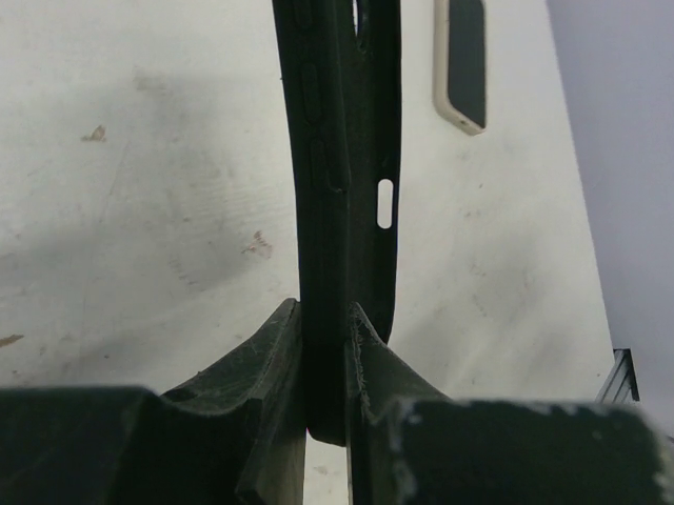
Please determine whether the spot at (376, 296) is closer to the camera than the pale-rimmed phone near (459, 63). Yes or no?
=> yes
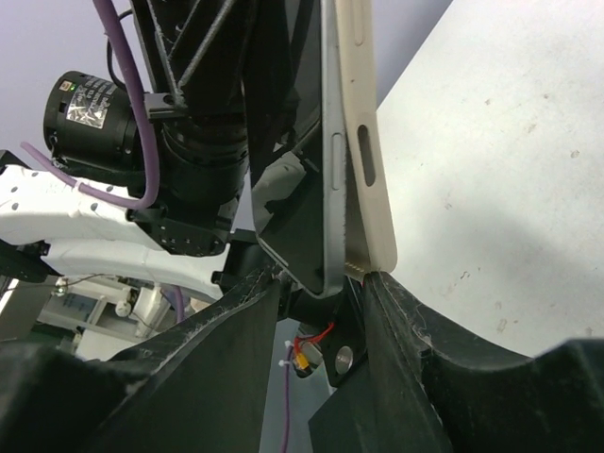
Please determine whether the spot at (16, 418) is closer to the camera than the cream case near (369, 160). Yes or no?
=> yes
